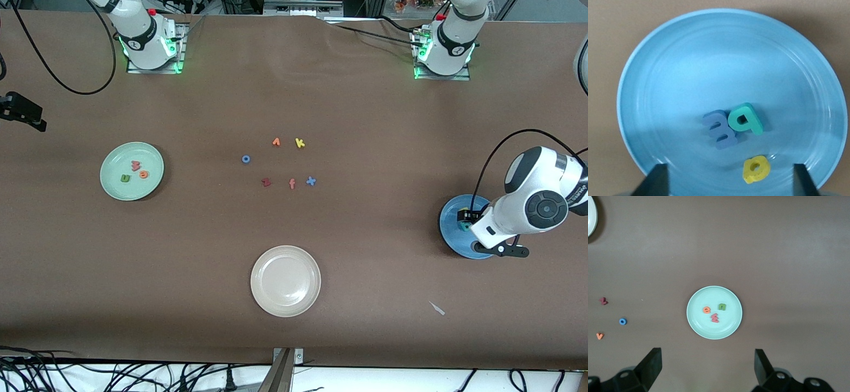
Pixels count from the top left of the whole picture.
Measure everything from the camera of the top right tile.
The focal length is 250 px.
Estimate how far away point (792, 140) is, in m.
0.225
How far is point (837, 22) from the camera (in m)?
0.197
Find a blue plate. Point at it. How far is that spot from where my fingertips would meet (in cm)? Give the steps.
Where the fingertips would meet: pixel (731, 172), depth ≈ 16.4 cm
Blue plate: pixel (667, 68), depth ≈ 21.8 cm
Forward = object depth − fingertip depth = 21.8 − 16.4 = 5.4 cm
Right of the fingertips ≈ -5.9 cm
Down from the fingertips ≈ -7.1 cm
Distance = √(forward² + right² + down²) = √(5.4² + (-5.9)² + (-7.1)²) = 10.7 cm
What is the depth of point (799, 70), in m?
0.202
